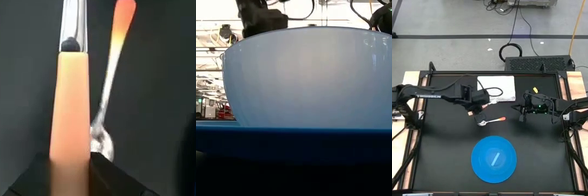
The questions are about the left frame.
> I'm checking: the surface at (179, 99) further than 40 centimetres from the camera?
no
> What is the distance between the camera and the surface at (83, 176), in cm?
9.4 centimetres
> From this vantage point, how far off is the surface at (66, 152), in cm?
9.3 centimetres
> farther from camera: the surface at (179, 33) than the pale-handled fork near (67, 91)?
yes
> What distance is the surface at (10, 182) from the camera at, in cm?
24.2 centimetres
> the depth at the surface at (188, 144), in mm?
276 millimetres
